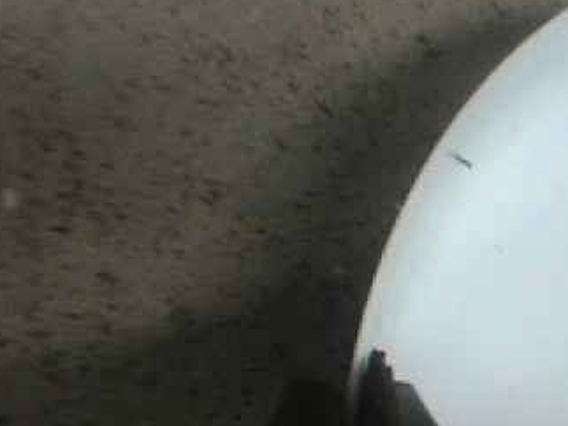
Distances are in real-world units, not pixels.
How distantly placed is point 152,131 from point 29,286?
0.04 meters

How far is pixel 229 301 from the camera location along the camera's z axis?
0.557 feet

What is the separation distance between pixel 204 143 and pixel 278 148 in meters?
0.01

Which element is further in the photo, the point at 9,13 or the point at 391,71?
the point at 391,71

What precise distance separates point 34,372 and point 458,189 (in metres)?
0.09

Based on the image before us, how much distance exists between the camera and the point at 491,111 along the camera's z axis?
167mm

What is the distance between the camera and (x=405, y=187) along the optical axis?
18.7 centimetres

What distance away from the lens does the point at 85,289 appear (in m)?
0.16

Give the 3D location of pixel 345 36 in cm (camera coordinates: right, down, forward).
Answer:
(1.4, -3.9, 19.2)

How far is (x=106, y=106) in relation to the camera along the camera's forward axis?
173 mm

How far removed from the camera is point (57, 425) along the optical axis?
0.509 ft

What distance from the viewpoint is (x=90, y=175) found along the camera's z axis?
16.8cm

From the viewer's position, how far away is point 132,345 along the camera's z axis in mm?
162

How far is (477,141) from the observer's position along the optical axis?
0.547 feet

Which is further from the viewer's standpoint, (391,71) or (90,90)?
(391,71)

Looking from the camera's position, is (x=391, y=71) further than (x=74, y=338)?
Yes

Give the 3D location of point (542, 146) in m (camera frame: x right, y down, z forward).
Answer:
(0.052, -0.013, 0.171)

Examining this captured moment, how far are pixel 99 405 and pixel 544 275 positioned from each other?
89mm

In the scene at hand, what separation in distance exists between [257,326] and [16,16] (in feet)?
0.25

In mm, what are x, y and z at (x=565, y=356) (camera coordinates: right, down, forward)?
(56, 29, 168)
